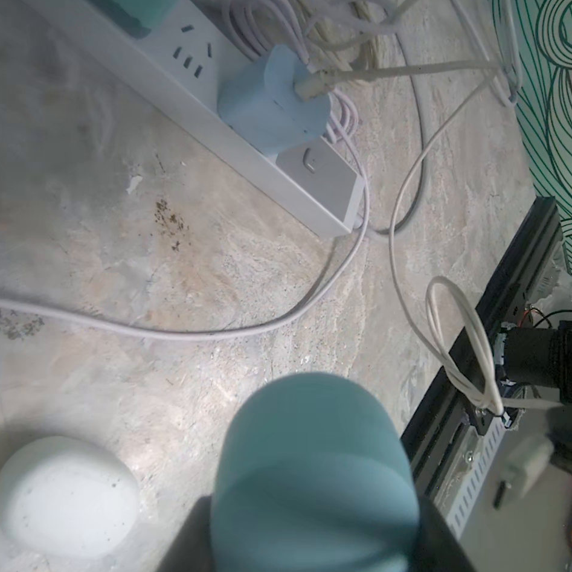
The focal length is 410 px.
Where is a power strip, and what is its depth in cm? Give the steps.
Pixel: (177, 65)
Opposite edges: (124, 82), (189, 0)
Size in pixels = sqrt((189 - 124)^2 + (82 - 0)^2) = 105 px
Physical size ≈ 5.1 cm
Distance = focal length * physical size / size in pixels = 410 * 5.1 / 105 = 19.9 cm
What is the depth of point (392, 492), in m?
0.08
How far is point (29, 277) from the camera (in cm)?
18.8
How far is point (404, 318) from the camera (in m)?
0.38
